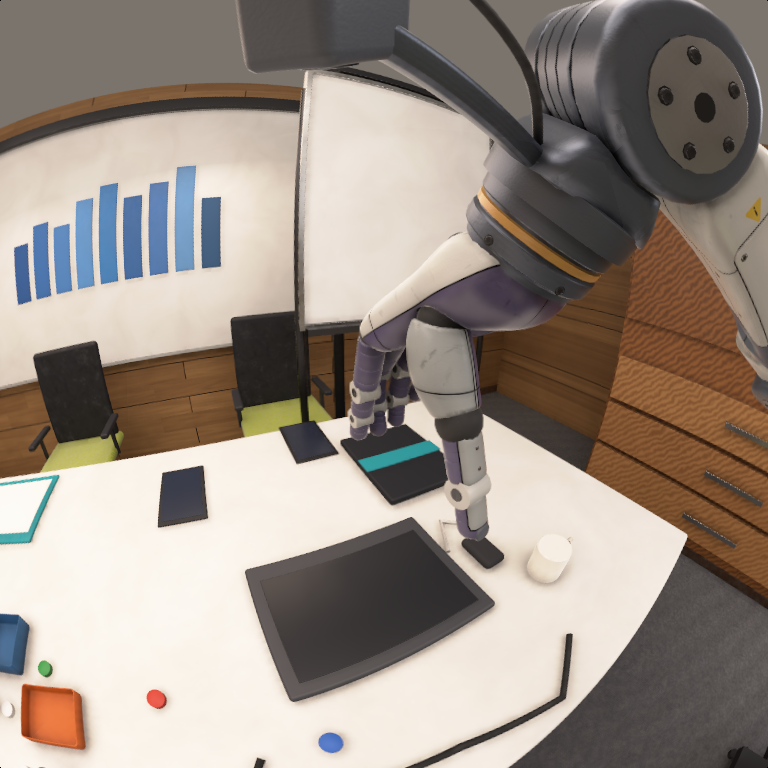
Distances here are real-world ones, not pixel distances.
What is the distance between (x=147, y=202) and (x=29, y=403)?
1702mm

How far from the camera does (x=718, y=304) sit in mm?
1007

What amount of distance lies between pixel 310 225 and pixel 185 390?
1491mm

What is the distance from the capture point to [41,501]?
625mm

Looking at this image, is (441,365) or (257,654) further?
(257,654)

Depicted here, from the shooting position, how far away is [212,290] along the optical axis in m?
1.879

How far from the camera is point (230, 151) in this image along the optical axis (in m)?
1.587

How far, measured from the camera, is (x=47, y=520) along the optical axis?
57.9 cm

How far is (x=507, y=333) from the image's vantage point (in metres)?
3.426

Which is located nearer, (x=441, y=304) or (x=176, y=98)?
(x=441, y=304)

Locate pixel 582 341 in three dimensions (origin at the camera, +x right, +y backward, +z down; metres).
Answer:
(1.830, -2.618, -0.392)

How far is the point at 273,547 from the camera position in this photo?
28.23 inches

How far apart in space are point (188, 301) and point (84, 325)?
77.8cm

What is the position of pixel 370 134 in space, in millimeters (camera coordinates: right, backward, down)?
(-69, -1331, -1273)

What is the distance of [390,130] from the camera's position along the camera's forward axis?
1366 mm

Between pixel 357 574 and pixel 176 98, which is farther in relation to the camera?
pixel 176 98

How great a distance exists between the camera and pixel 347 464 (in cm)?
108.1

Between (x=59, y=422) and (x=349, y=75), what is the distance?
8.246 feet

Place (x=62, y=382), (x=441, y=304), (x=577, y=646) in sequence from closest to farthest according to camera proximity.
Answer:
1. (x=441, y=304)
2. (x=577, y=646)
3. (x=62, y=382)

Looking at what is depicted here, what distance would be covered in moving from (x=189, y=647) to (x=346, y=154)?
1890mm

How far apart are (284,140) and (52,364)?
2028 mm

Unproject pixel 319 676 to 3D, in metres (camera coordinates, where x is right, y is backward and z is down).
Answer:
(-0.113, -0.404, 0.513)

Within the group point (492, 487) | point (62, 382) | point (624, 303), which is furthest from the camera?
point (624, 303)
